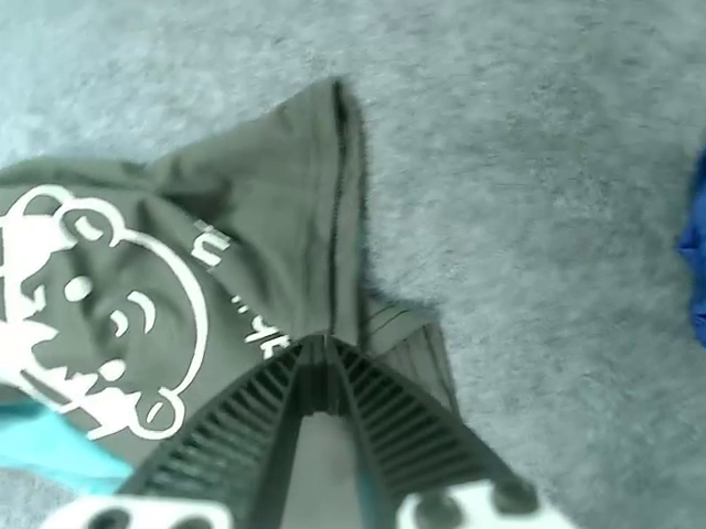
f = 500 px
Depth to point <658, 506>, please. ~10.1 inches
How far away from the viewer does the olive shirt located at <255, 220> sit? ~9.9 inches
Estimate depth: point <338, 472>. ~10.7 inches
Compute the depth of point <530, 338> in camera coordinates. ~10.1 inches
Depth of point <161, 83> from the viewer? ~10.5 inches
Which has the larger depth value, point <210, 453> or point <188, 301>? point <188, 301>
